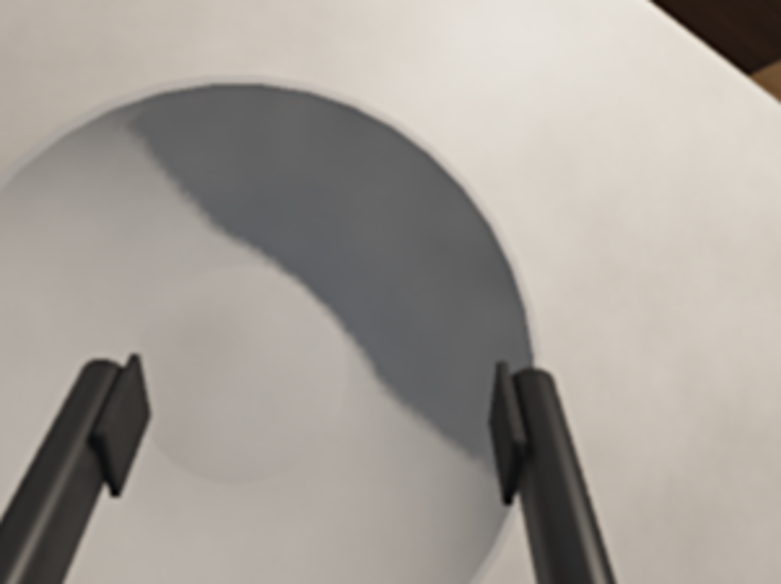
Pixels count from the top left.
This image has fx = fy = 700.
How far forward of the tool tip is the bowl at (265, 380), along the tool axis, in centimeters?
About 9.4cm.
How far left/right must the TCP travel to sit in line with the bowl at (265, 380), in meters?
Left by 0.031m.
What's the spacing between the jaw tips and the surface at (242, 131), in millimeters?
About 139mm.
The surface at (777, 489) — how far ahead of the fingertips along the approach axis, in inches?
About 4.7in.
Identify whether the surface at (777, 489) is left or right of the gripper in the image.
Right.
